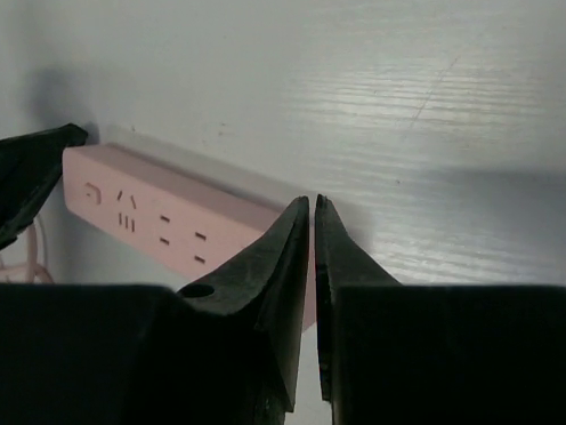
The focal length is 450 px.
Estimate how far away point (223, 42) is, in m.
0.224
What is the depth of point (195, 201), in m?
0.218
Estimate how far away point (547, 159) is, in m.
0.147
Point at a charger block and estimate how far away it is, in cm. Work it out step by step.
Position in the image: (175, 217)
Endpoints: (143, 251), (176, 171)
Span in the image = √((176 - 143)² + (251 - 171)²) = 87 px
Real span ≈ 4.6 cm
Distance = focal length × real span / span in the image = 450 × 4.6 / 87 = 23.8 cm
